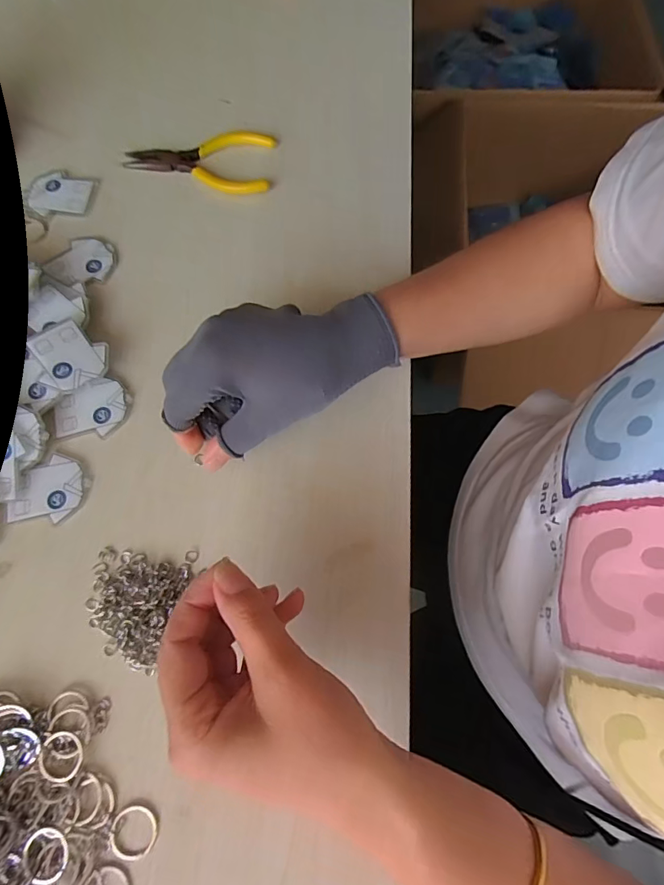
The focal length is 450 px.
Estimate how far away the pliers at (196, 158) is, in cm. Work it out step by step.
Edges: (123, 161), (271, 185)
Real size across the view: about 12.7 cm
Size in pixels = sqrt((271 - 123)^2 + (185 - 161)^2) = 150 px
Depth = focal length * real size / size in pixels = 450 * 12.7 / 150 = 38.1 cm
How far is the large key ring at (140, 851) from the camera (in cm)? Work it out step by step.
Edges: (133, 803), (133, 862)
Real size across the view: about 3.2 cm
Size in pixels = 862 - 803 = 59 px
Depth = focal length * real size / size in pixels = 450 * 3.2 / 59 = 24.4 cm
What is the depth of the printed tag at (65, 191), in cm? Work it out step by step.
Edges: (23, 194), (95, 193)
Real size across the view: about 6.0 cm
Size in pixels = sqrt((95 - 23)^2 + (194 - 193)^2) = 72 px
Depth = focal length * real size / size in pixels = 450 * 6.0 / 72 = 37.5 cm
